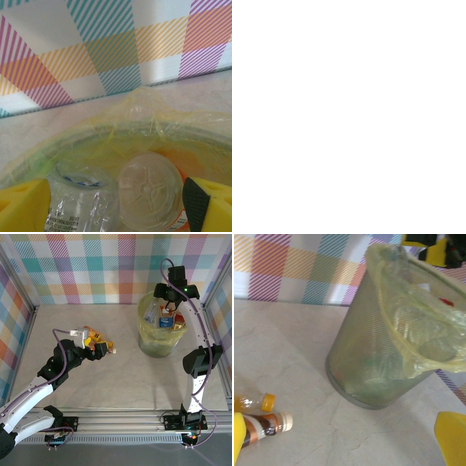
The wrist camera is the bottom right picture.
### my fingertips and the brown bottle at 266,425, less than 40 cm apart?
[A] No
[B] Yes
[B] Yes

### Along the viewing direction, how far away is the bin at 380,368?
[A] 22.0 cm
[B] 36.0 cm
[B] 36.0 cm

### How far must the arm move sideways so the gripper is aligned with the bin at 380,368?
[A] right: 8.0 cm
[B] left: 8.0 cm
[A] right: 8.0 cm

